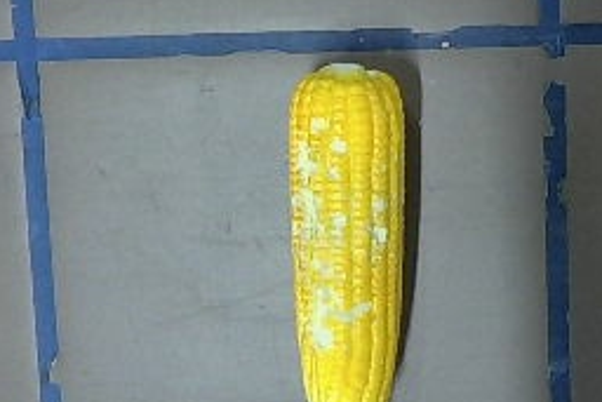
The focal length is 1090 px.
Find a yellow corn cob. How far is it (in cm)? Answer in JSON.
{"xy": [344, 106], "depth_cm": 44.8}
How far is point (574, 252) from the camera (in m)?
0.501
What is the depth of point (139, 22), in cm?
49.4
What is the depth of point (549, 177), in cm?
49.7
